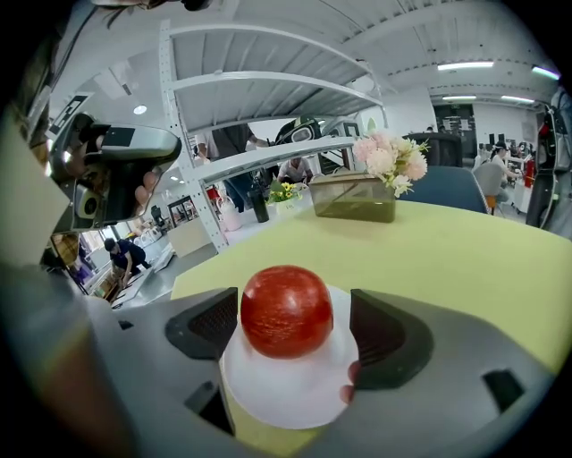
Between point (307, 125) and point (400, 157), how far is it? (Unit: mm) A rough figure will do. Spell it out.
Nine hundred fifty-one millimetres.
Along the viewing direction, how far away is point (400, 157)? (Unit: mm) A rough figure will do. Spell it out.
One hundred seventy-seven millimetres.
what depth is point (332, 135) at
(Unit: mm) A rough figure will do. Spell it out.
One thousand one hundred ten millimetres.
Work out how far point (307, 125) is from the camera's viewpoint. (Unit: mm) A rough figure will do. Spell it out.
Eight hundred seventy-seven millimetres.
Which is farther out, point (184, 226) or point (374, 234)?
Point (184, 226).
Guess how far point (325, 332) is from the lens. (Unit: mm) A rough figure will do. Spell it out.
Seventy millimetres.
Compute the depth of point (409, 214) in camera coordinates. (Unit: mm) A rough figure will do. Spell it out.
Two hundred sixty millimetres.
